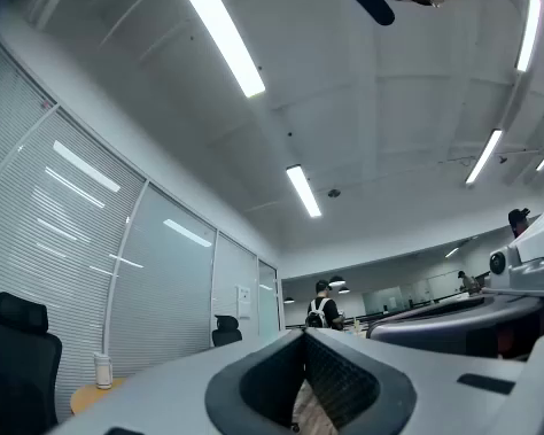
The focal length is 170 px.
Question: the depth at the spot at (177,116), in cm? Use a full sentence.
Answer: The estimated depth of the spot at (177,116) from the camera is 211.4 centimeters.

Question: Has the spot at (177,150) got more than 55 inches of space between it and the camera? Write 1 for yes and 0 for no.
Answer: 1

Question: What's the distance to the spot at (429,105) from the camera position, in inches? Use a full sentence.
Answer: The range from the camera to the spot at (429,105) is 72.2 inches.

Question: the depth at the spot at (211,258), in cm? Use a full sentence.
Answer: The camera is separated from the spot at (211,258) by 211.9 centimeters.

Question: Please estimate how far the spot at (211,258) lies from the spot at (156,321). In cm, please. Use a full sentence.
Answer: Going straight from the spot at (211,258) to the spot at (156,321) covers 101.1 centimeters.

